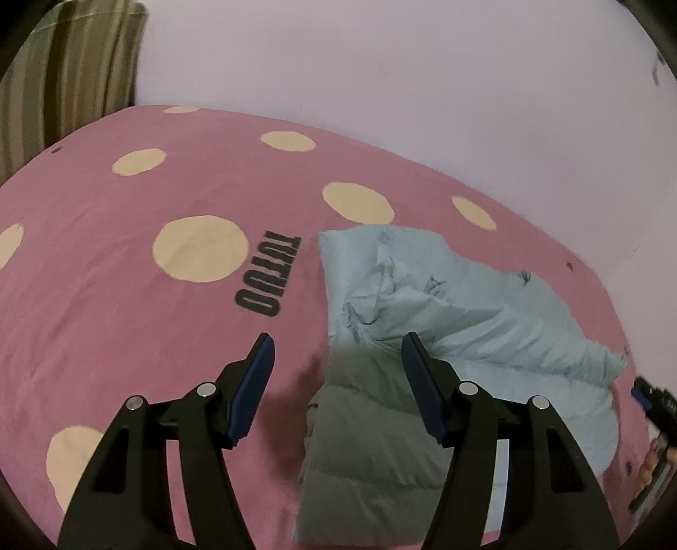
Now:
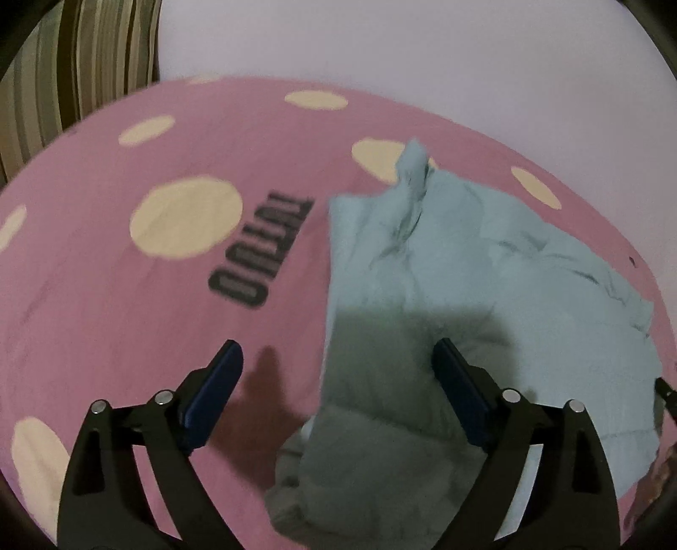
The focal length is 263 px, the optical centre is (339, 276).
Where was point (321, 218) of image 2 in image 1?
[309, 252]
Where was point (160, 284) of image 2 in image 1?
[195, 302]
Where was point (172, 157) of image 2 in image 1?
[177, 194]
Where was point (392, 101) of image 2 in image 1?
[352, 140]
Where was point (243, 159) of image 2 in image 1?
[240, 201]
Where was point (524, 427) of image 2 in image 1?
on the gripper
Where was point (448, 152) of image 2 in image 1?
[398, 190]
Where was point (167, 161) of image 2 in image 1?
[173, 197]
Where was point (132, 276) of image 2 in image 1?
[167, 296]
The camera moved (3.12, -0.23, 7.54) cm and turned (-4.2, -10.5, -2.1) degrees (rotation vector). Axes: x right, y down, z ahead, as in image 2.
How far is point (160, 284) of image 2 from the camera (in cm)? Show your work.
In image 1: (195, 302)
Lens distortion: too large to triangulate
Depth by eye ≈ 14.0 cm
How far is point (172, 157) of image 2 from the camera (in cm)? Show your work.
In image 1: (177, 194)
Lens distortion: too large to triangulate
Depth by eye ≈ 21.5 cm
